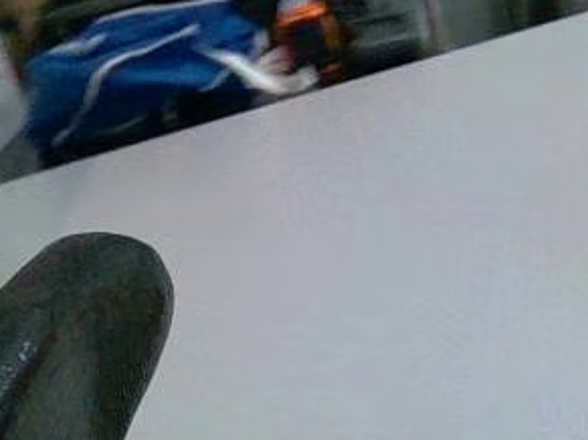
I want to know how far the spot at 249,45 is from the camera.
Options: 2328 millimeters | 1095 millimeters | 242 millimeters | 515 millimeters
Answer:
1095 millimeters
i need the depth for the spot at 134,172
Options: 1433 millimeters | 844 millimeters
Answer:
844 millimeters
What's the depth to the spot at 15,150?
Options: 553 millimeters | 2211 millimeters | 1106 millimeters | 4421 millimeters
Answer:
1106 millimeters
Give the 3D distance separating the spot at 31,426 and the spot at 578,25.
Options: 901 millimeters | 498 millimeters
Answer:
901 millimeters
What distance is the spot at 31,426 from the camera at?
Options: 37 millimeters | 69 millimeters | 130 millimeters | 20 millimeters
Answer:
69 millimeters
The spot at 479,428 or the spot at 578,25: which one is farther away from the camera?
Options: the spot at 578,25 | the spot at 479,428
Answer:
the spot at 578,25
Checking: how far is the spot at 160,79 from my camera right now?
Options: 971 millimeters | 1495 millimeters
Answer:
971 millimeters
